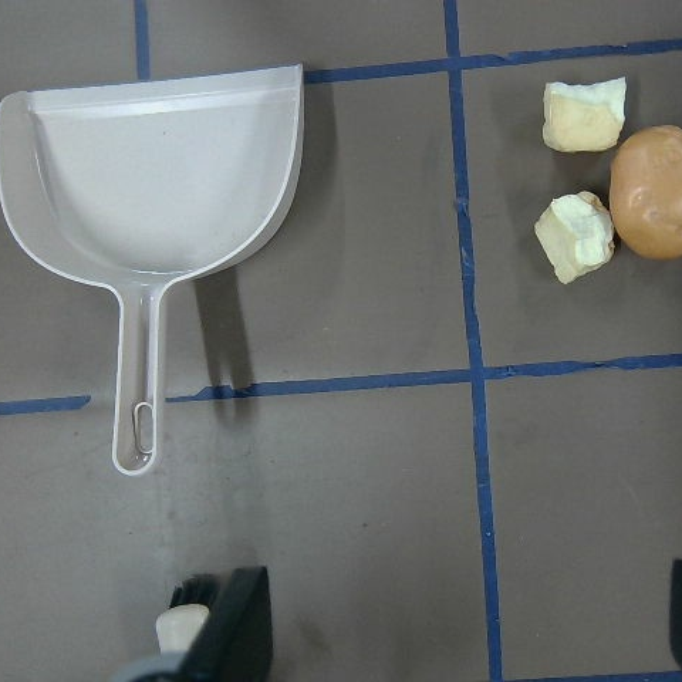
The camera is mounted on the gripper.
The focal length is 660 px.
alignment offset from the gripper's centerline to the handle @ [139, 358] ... Left: 8.1in, up: 0.7in.
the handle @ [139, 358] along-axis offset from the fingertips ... 11.9in.
